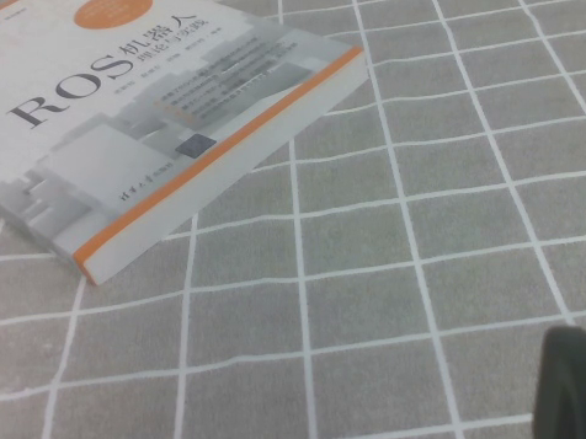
quick q: the spot at pixel column 197, row 308 under 20 centimeters from the cam? Write 1 for yes and 0 for no.
0
Is the spot at pixel column 179, row 239 in front of the spot at pixel column 408, row 389, as seen from the camera? Write 1 for yes and 0 for no.
0
If you measured straight from the spot at pixel column 179, row 239 to the spot at pixel column 197, row 308 with a ruler, what would you get? Answer in centimetres. Leave out the unit.
4.3
Estimate depth: the spot at pixel column 57, row 170. Answer in centimetres. Leave out the unit.
34.0
quick q: the spot at pixel column 122, row 290 under 10 centimeters from the cam? Write 1 for yes and 0 for no.
0
What is the depth value of the spot at pixel column 351, row 298? Answer in centimetres. Leave out the unit.
27.8
need distance the spot at pixel column 408, row 389 to the spot at pixel column 122, row 290
Answer in centimetres. Leave out the unit.
12.5
